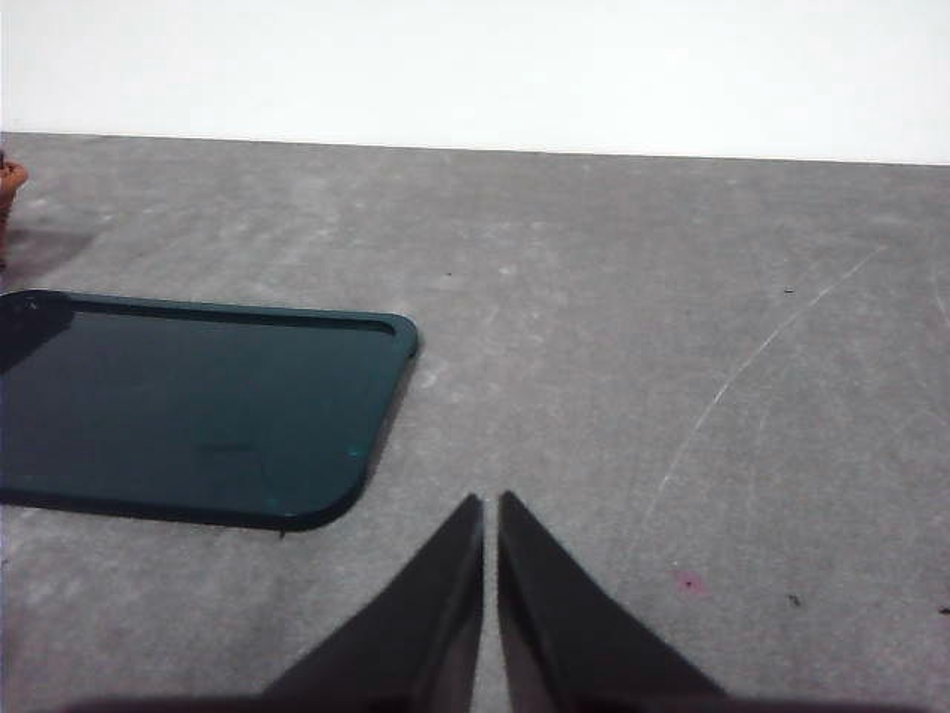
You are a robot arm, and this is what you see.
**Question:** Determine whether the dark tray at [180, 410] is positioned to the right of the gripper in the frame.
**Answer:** No

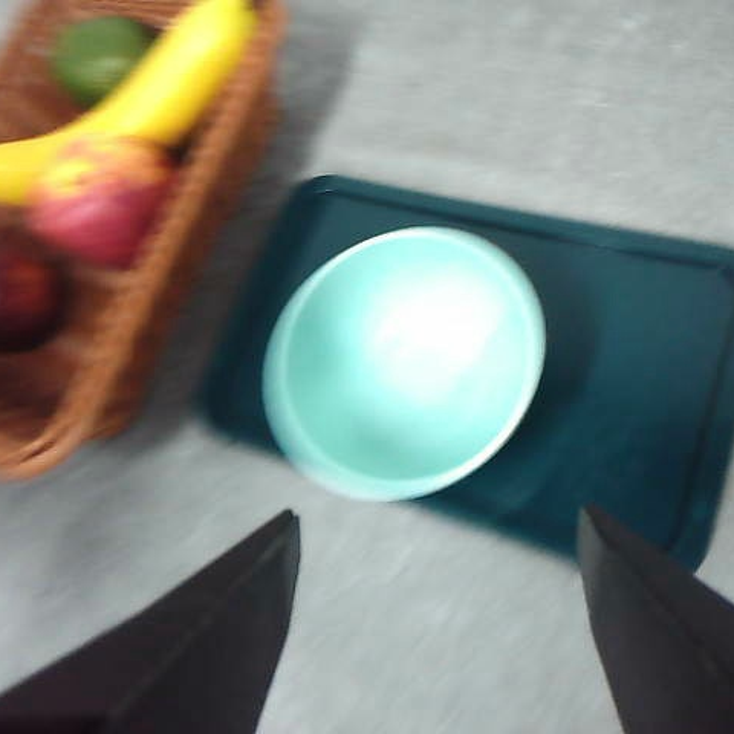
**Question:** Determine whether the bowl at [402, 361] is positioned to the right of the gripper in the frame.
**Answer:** No

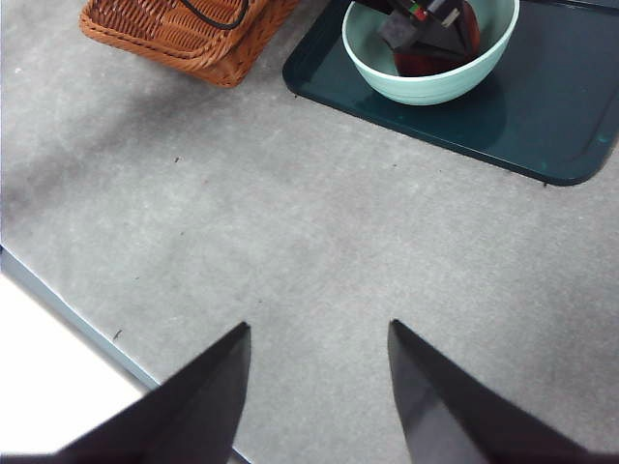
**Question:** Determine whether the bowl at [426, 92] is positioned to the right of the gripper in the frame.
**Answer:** Yes

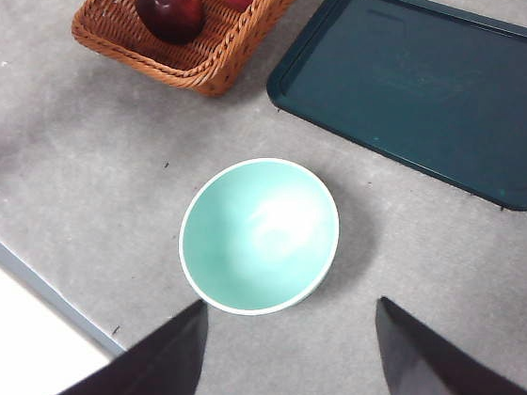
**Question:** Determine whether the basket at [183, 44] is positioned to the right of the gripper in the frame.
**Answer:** No

